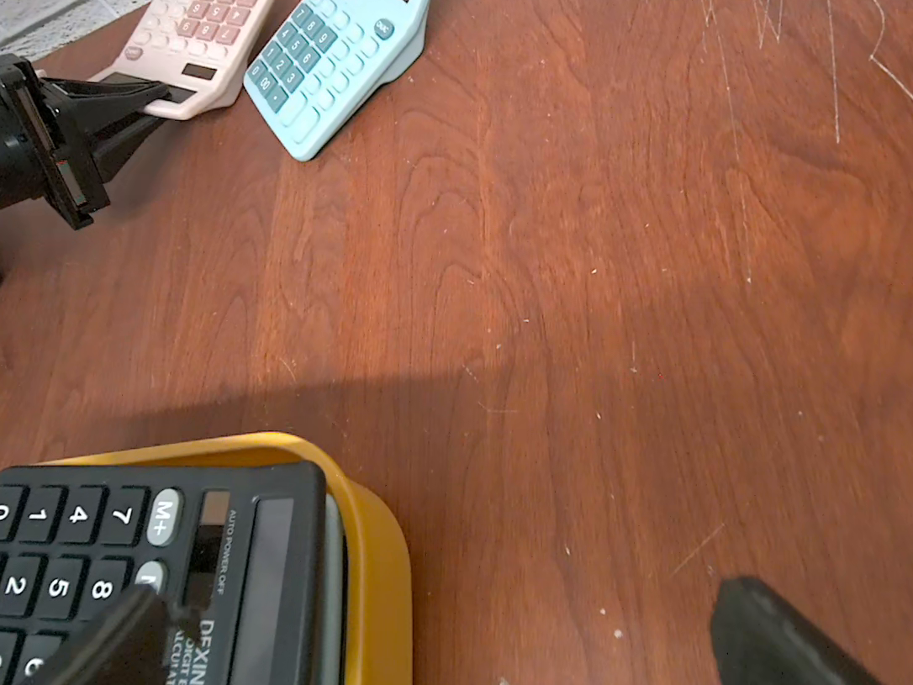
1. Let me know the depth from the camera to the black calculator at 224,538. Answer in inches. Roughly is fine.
7 inches
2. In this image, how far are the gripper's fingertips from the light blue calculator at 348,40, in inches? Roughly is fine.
14 inches
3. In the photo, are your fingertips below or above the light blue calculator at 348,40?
Below
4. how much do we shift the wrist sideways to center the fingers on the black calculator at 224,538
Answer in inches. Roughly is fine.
Left by 3 inches
